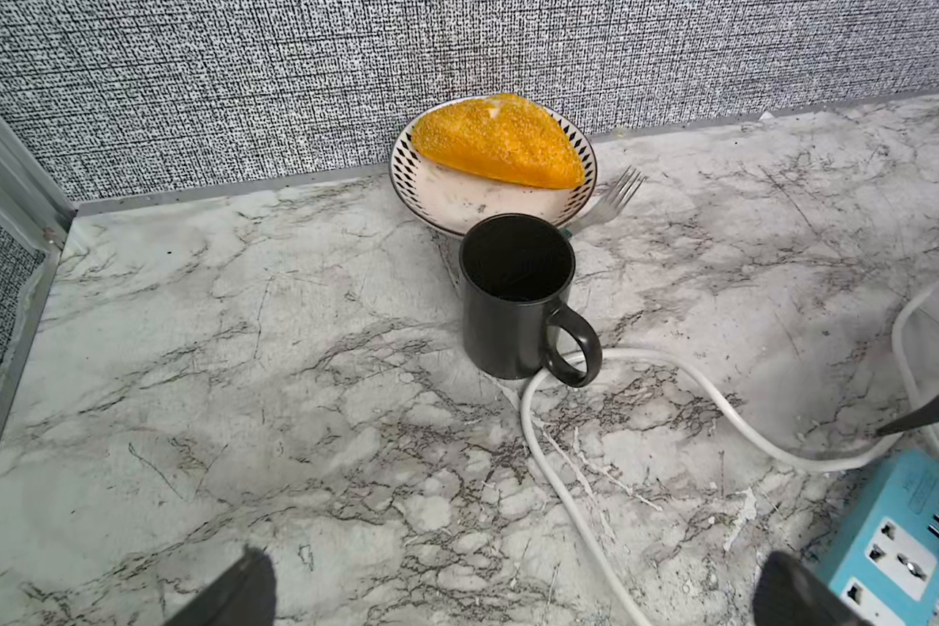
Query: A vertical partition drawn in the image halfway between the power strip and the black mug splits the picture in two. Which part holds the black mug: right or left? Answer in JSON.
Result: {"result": "left"}
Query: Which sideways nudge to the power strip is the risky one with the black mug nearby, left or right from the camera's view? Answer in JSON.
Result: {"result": "left"}
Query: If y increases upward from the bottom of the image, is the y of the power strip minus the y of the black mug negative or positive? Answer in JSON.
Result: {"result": "negative"}
